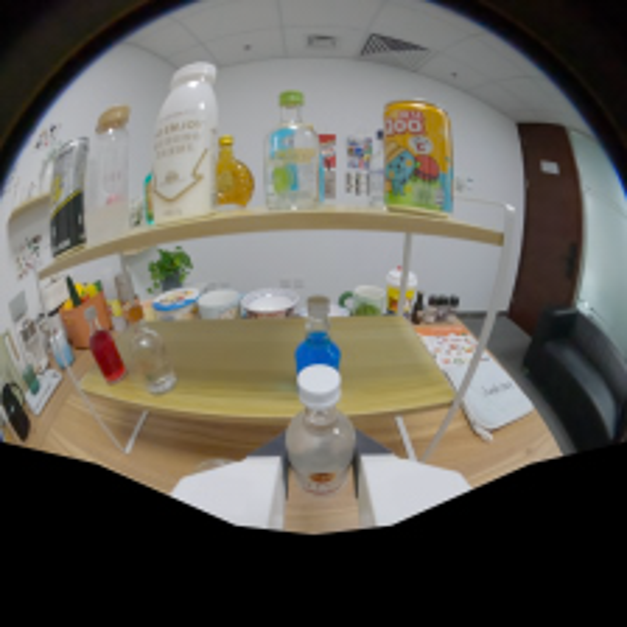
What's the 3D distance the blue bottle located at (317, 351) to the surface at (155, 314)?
57.8 cm
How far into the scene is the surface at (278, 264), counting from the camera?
200.6 cm
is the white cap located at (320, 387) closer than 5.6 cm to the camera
no
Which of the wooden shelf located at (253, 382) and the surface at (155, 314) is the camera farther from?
the surface at (155, 314)
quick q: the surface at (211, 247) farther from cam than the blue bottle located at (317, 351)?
yes
